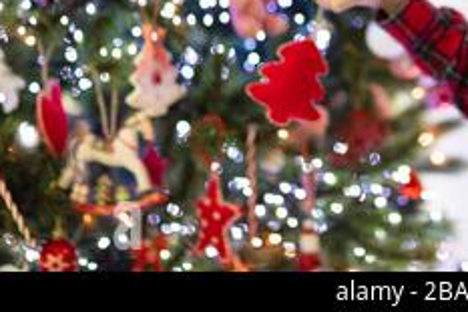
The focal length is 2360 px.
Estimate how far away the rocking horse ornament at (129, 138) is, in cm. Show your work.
Edges: (160, 27), (101, 215)
Real span ~ 20.0 cm
Span in pixels = sqrt((160 - 101)**2 + (215 - 27)**2) = 197 px
Depth = focal length * real span / span in pixels = 2360 * 20.0 / 197 = 239.6 cm
